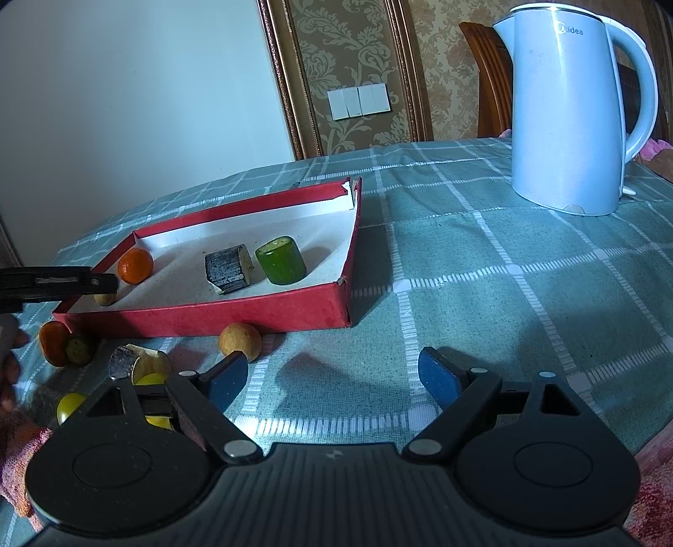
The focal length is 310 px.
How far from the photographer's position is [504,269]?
0.684 feet

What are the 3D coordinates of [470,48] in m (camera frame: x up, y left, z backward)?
(0.758, -0.449, -0.747)

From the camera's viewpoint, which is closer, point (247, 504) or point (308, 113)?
point (247, 504)

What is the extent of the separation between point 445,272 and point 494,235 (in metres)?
0.07

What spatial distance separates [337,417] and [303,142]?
81.1 centimetres

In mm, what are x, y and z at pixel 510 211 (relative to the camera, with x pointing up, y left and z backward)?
(70, -181, -280)

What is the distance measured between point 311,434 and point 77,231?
1.21m

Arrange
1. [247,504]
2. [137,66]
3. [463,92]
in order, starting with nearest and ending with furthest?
[247,504], [137,66], [463,92]

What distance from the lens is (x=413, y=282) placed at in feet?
0.72

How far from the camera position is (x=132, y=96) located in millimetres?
701

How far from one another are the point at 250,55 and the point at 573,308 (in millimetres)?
967

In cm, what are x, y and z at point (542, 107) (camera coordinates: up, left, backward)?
(17.6, -21.4, -23.3)

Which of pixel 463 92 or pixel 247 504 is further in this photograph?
pixel 463 92

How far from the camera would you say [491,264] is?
0.712 ft

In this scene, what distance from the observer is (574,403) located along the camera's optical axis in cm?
6.3

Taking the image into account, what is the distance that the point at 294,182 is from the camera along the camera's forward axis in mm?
492

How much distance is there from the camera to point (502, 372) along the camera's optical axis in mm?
142

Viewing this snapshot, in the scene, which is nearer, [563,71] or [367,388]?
[367,388]

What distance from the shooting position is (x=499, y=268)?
211 millimetres

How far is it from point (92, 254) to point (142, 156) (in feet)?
1.65

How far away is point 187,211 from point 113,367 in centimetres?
40.9

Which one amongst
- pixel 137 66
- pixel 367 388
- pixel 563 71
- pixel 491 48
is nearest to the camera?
pixel 367 388

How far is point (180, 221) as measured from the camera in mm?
368
